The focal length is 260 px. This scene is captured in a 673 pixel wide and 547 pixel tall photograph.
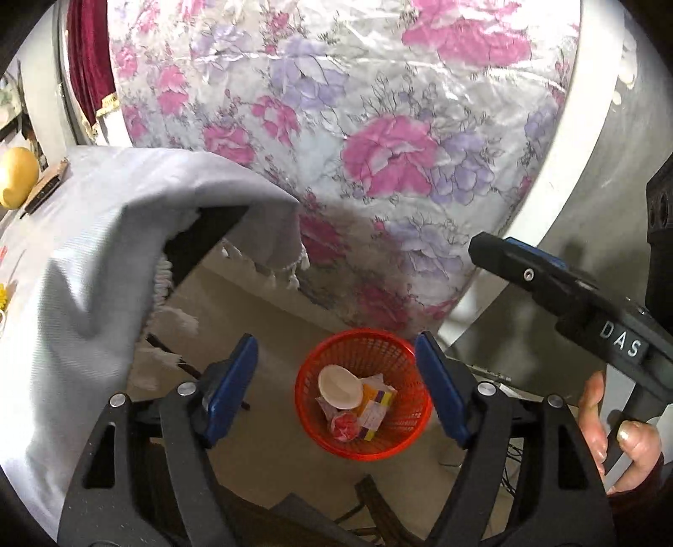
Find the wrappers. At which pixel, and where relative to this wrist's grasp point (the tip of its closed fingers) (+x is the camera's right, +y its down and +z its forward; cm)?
(374, 406), offset (6.3, 20.1, 27.2)

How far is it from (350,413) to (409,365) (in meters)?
0.132

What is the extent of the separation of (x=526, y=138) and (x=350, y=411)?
455 mm

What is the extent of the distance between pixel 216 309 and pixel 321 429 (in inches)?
27.93

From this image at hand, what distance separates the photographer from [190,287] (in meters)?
0.960

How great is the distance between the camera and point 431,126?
210 mm

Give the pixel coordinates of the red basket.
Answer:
(311, 404)

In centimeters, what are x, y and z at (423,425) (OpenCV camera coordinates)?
(12.5, 22.7, 31.7)

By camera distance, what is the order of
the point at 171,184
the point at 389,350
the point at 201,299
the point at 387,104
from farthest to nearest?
the point at 201,299, the point at 389,350, the point at 387,104, the point at 171,184

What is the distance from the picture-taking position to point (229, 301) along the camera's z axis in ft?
3.035

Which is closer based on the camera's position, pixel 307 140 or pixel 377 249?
pixel 307 140

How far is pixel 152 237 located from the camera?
87mm

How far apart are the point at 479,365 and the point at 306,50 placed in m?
0.819

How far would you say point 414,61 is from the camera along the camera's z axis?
167 mm

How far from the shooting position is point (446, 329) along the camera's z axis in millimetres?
553

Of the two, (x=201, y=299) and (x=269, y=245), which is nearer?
(x=269, y=245)

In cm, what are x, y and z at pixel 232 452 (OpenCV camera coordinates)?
(-31.8, 54.7, 58.7)

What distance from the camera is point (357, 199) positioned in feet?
1.044

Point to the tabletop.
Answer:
[84,236]

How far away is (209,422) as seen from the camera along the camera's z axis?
6.1 cm

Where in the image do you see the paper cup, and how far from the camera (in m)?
(340, 386), 0.395 m
